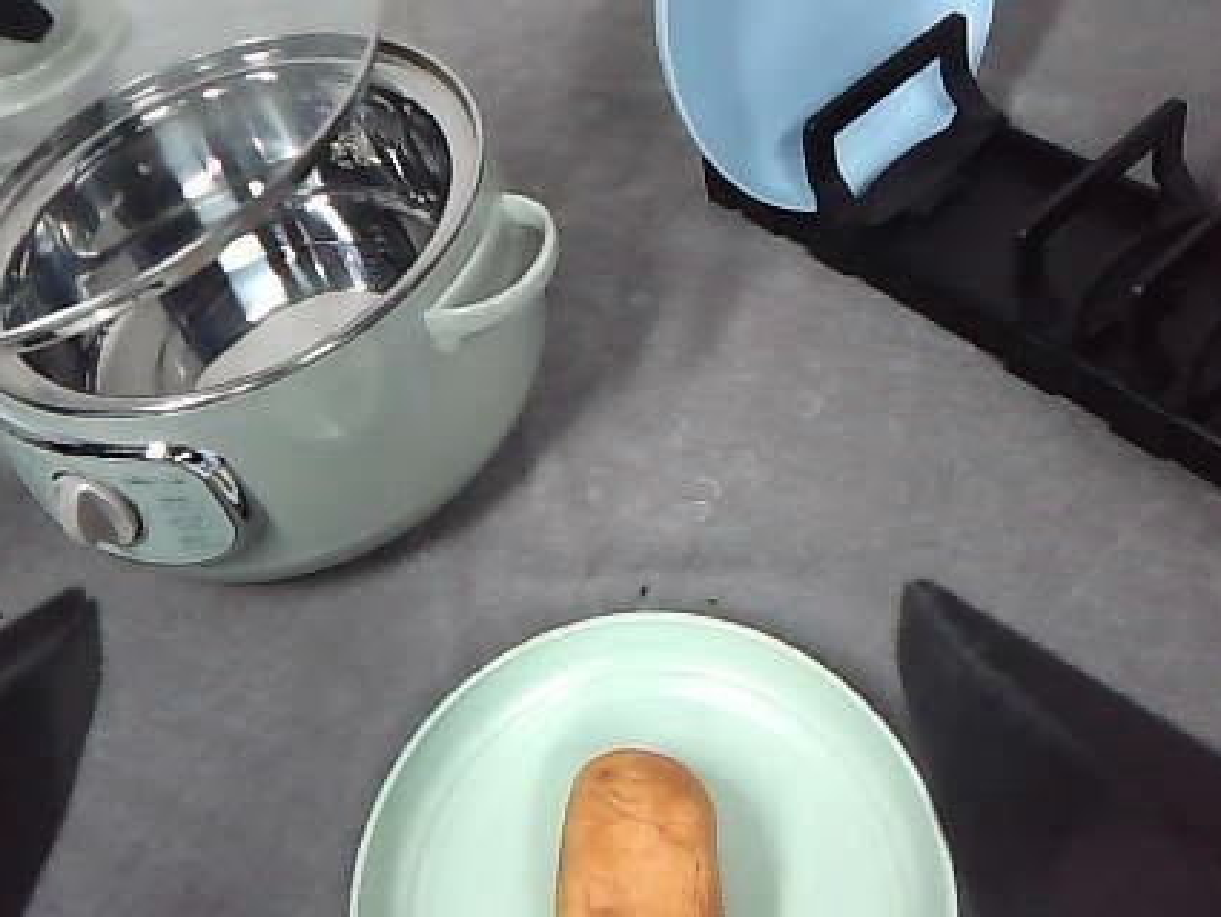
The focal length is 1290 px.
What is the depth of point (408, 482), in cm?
53.3
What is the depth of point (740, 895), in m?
0.439
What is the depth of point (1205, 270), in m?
0.561
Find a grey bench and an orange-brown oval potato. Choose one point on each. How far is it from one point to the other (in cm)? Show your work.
Grey bench: at (706, 465), depth ≈ 57.1 cm
Orange-brown oval potato: at (640, 875), depth ≈ 40.4 cm
Difference across the image ≈ 11.8 cm
Depth difference = 57.1 - 40.4 = 16.7 cm
Straight-line distance = √(difference across the image² + depth difference²) = √(11.8² + 16.7²) = 20.4 cm
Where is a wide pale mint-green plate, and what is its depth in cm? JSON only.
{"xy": [451, 841], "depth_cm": 47.1}
